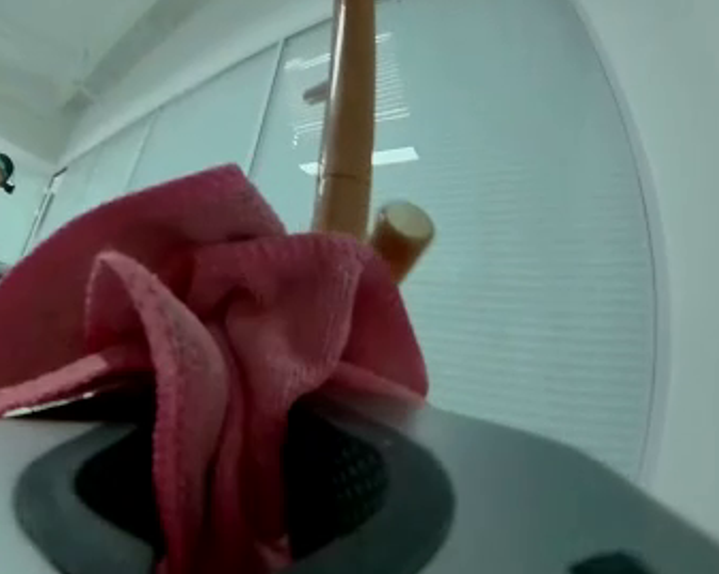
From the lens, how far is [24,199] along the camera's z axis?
5.863 feet

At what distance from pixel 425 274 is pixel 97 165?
2107 mm

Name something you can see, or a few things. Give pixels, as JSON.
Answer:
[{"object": "cloth", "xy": [193, 338]}]

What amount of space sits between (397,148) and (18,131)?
11.316ft

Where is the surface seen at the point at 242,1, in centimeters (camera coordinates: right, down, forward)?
(-54.7, -163.0, 132.1)

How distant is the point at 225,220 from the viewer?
80 millimetres

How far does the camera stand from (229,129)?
3.509 ft

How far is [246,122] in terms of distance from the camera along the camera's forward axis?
1044 millimetres

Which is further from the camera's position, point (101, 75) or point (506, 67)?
point (101, 75)

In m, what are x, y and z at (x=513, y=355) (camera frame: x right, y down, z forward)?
(0.283, 0.127, 0.622)

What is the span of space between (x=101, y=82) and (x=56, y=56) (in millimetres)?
411

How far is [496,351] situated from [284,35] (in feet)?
4.467

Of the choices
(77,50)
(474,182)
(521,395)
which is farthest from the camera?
(77,50)

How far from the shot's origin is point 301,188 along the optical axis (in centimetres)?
89.0

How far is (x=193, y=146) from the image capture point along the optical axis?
113.8 centimetres

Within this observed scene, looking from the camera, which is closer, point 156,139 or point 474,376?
point 474,376

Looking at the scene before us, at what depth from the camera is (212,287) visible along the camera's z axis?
0.081m

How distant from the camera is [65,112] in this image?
68.09 inches
